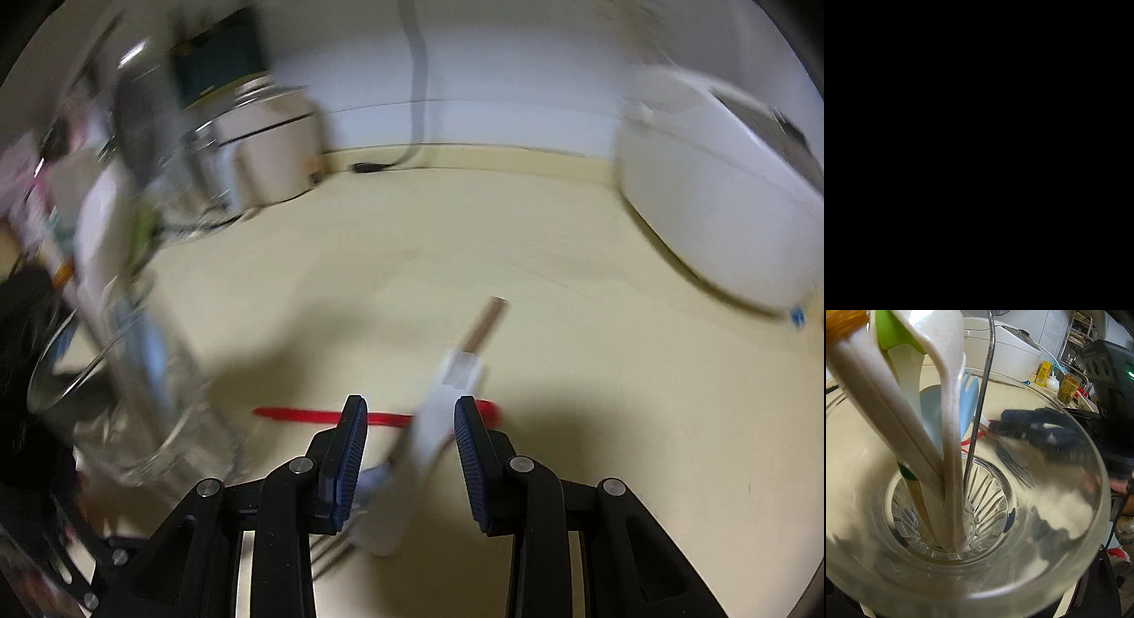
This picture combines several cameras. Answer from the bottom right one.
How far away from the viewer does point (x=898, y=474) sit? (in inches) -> around 5.4 inches
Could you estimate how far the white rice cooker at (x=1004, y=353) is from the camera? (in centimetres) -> around 30.9 centimetres
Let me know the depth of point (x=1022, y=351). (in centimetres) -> around 30.3 centimetres
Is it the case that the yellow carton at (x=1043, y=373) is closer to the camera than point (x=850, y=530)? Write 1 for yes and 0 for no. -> 0
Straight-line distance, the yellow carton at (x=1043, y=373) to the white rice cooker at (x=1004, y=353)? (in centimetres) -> around 34.0 centimetres
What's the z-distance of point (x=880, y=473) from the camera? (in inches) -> around 5.2 inches
